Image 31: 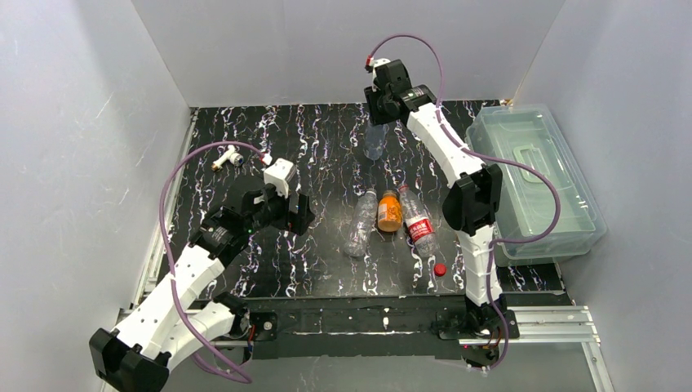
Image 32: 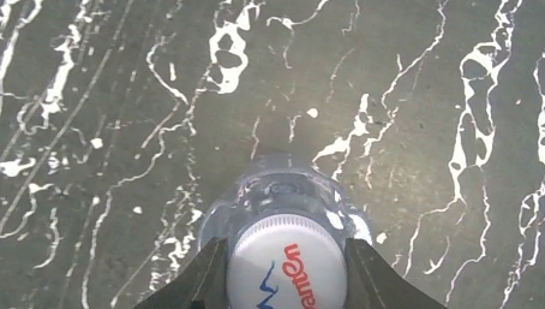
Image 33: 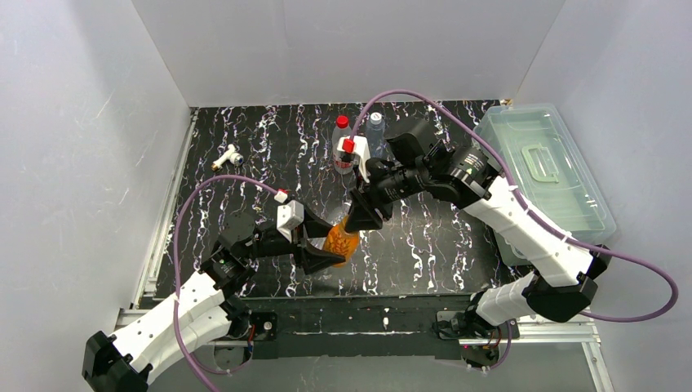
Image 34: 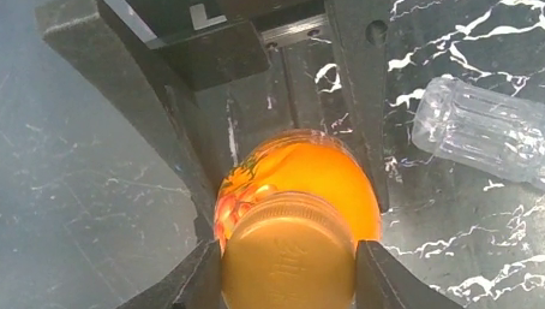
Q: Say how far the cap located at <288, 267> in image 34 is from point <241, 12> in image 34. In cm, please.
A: Going straight from the cap located at <288, 267> in image 34 to point <241, 12> in image 34 covers 10.2 centimetres.
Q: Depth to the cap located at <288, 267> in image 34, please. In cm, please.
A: The cap located at <288, 267> in image 34 sits 14.4 centimetres from the camera.
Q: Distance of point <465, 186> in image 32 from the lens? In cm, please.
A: The camera's distance to point <465, 186> in image 32 comes out to 32.7 centimetres.
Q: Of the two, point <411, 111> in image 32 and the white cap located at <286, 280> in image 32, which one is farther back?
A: Between the white cap located at <286, 280> in image 32 and point <411, 111> in image 32, the one that lies farther from the camera is point <411, 111> in image 32.
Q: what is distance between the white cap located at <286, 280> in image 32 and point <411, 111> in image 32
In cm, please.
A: The real-world distance between the white cap located at <286, 280> in image 32 and point <411, 111> in image 32 is approximately 22.3 centimetres.
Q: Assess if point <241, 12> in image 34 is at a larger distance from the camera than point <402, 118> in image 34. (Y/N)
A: N.
